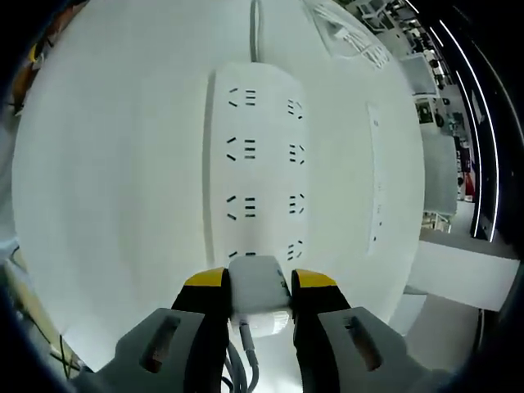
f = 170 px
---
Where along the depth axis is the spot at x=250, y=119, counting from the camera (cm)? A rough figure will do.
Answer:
13
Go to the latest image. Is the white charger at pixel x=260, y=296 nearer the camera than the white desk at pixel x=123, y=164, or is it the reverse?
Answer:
white charger
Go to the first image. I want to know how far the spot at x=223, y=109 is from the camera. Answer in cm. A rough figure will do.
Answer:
13
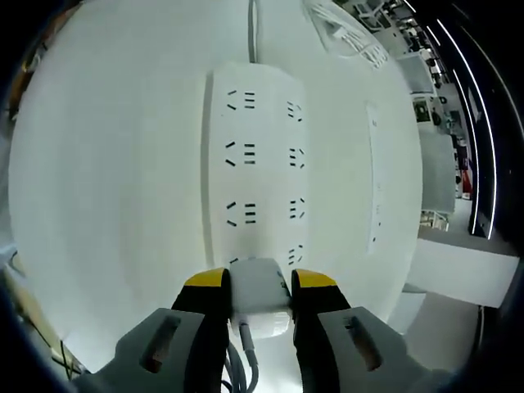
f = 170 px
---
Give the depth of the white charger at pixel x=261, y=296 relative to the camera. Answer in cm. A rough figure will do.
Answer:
8
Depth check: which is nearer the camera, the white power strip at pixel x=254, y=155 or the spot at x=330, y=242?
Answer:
white power strip at pixel x=254, y=155
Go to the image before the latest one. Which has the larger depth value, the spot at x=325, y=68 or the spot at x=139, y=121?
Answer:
spot at x=325, y=68
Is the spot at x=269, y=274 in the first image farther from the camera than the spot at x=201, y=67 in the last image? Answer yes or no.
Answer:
No.
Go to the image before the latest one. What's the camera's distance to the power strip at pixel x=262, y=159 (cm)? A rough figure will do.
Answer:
13
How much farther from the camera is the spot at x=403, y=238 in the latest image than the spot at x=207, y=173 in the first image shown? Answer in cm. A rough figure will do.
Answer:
27
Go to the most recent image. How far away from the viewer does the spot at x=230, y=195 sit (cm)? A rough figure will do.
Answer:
12
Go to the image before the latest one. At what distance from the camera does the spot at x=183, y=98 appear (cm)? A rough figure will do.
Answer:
13
